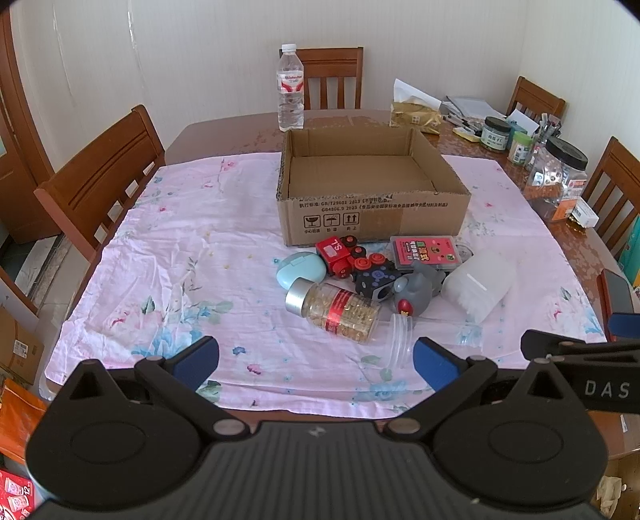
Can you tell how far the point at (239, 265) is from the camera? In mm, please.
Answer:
374 mm.
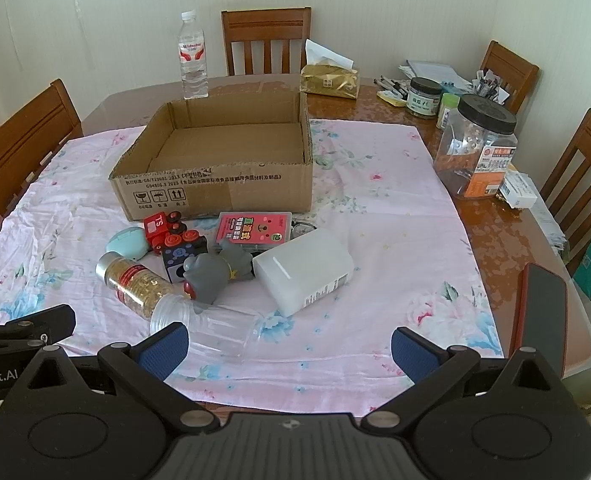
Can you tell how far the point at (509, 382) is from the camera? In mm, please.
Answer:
60 mm.
